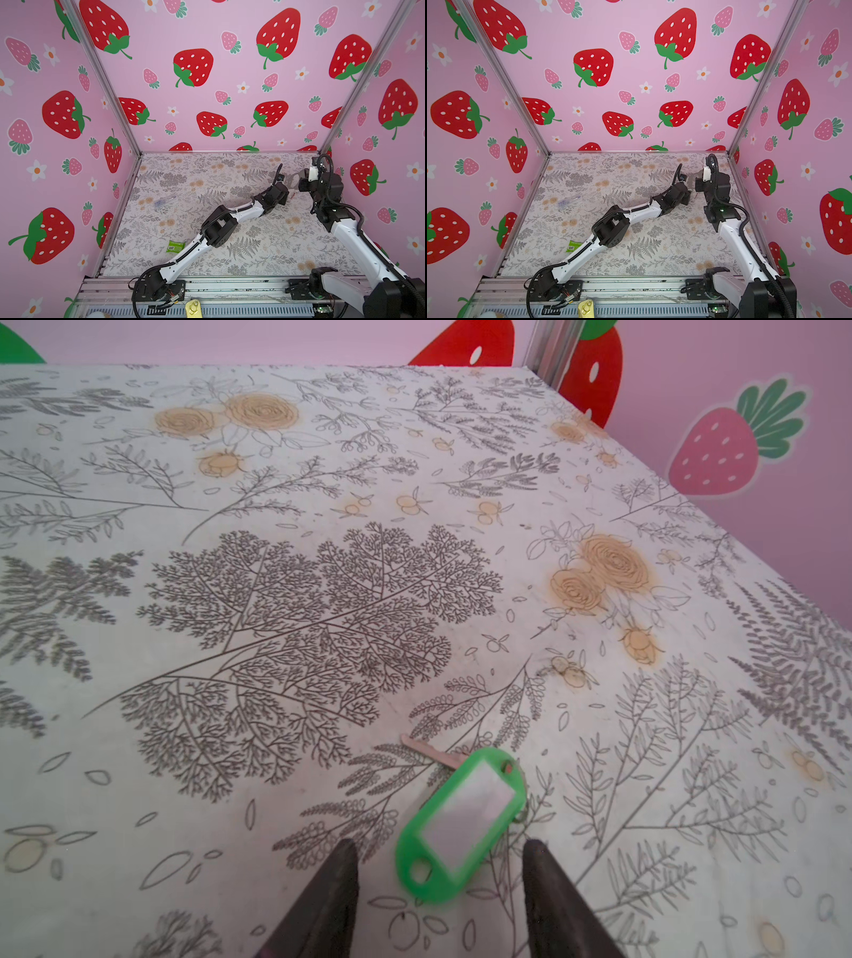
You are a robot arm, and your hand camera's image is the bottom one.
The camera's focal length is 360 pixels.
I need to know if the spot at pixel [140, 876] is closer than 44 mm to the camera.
no
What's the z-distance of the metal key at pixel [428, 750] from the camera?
approximately 120 mm
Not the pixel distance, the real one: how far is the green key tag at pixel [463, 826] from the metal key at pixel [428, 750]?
approximately 25 mm
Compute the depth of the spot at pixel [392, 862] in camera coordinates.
approximately 101 mm
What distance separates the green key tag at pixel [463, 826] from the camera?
approximately 105 mm
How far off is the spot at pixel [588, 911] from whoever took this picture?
approximately 65 mm
